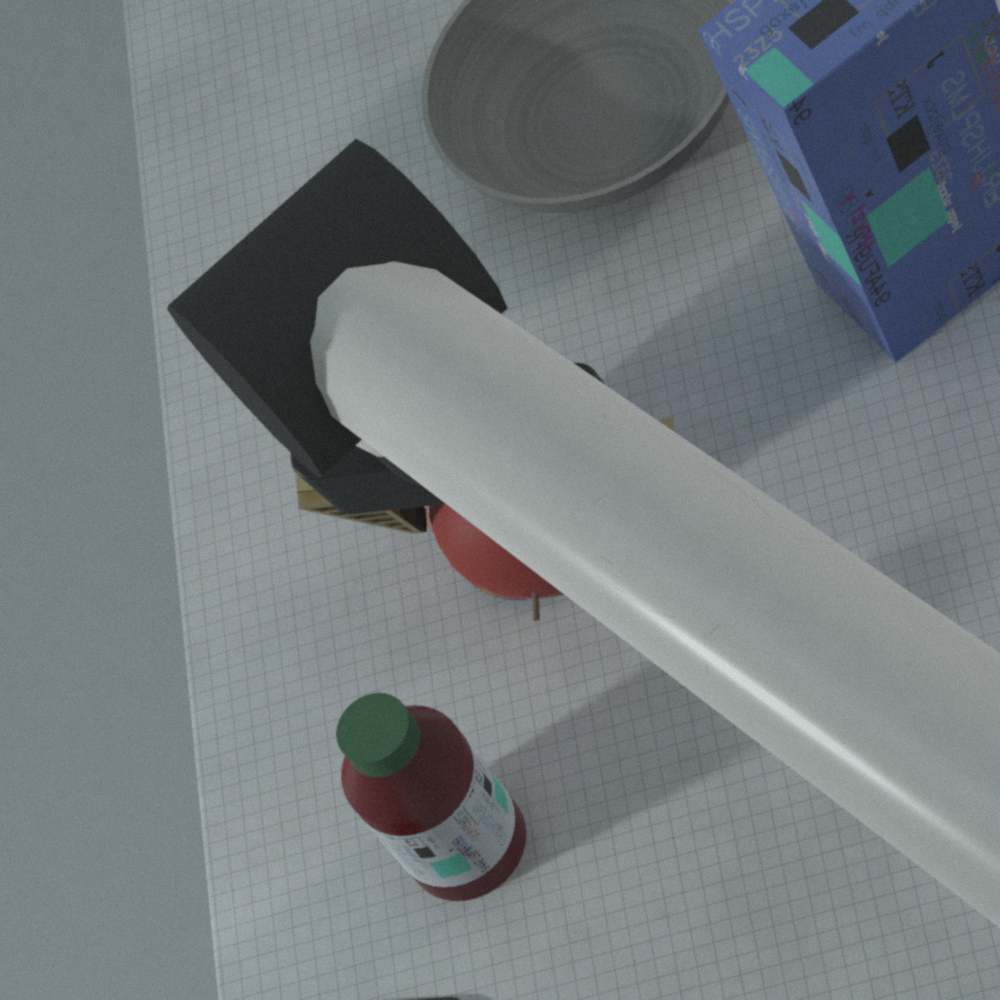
distance camera to the spot at 697,134 (meters): 1.48
measured depth of the bottle at 429,797 (meters): 1.32
the bowl at 571,97 distance from viewpoint (meters): 1.57
